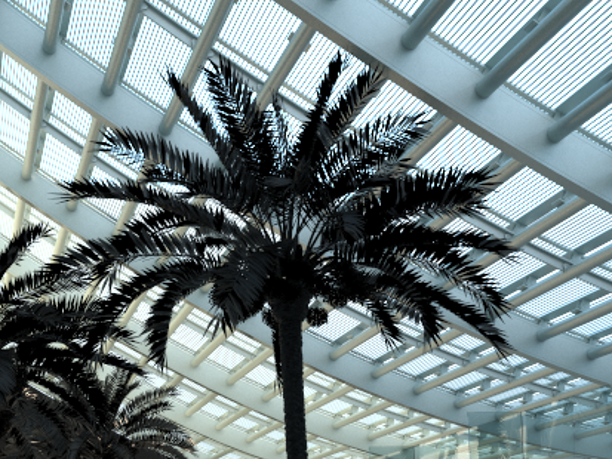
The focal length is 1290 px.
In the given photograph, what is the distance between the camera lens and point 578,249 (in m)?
18.4

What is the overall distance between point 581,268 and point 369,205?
183 inches

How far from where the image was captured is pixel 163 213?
1515cm

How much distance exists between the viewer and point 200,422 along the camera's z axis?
1493 inches

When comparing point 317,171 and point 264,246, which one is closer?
point 264,246

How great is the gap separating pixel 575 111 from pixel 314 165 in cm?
288

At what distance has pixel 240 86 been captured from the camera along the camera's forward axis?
13911 millimetres

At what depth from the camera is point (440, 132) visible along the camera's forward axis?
16.2m

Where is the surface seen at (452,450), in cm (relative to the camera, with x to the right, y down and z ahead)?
(144, 213, 1276)

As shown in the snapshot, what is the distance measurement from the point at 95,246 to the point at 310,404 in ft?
58.5

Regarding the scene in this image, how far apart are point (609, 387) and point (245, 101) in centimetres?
568

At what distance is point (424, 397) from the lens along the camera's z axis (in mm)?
26977

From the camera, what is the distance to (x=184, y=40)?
1779 centimetres

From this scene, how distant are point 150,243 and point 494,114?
409 cm

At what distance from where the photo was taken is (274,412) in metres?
32.3

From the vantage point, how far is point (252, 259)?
1303 cm

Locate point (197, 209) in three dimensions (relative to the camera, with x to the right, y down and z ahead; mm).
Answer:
(-1120, -178, 14205)

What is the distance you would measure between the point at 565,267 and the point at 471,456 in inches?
310

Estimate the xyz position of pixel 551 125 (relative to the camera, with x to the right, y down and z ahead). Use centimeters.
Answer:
(279, -117, 1528)
